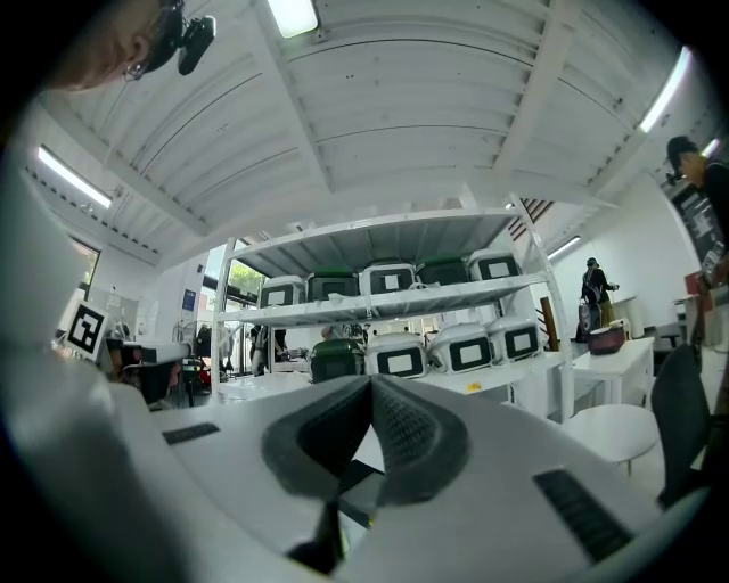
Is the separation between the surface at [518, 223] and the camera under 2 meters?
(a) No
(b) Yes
a

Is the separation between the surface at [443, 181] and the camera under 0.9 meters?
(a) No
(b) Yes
a

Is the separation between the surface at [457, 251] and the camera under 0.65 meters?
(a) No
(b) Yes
a

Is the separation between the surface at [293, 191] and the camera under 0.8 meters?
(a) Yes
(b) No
b

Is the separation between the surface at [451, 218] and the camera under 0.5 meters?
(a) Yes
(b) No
b

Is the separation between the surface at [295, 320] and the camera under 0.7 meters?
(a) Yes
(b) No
b

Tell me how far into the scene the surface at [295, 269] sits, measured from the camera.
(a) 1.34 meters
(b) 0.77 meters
a

